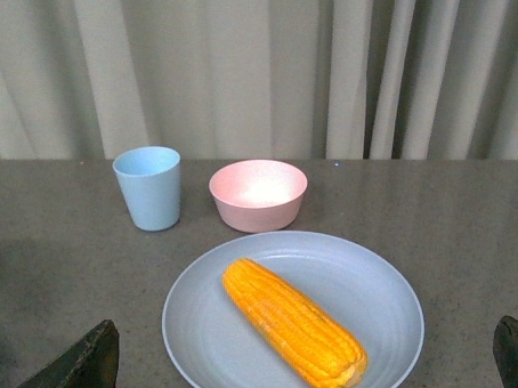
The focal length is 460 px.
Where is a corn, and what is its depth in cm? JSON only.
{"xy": [316, 346], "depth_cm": 33.8}
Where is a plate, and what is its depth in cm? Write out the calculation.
Position in the image: (217, 352)
Edges: (162, 321), (423, 333)
Apparent span = √((423 − 162)² + (333 − 321)²) = 261 px
Real span ≈ 21.6 cm
Distance from the camera = focal length × real span / apparent span = 460 × 21.6 / 261 = 38.1 cm
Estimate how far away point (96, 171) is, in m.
0.678
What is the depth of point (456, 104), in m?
0.666
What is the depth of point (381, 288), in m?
0.430
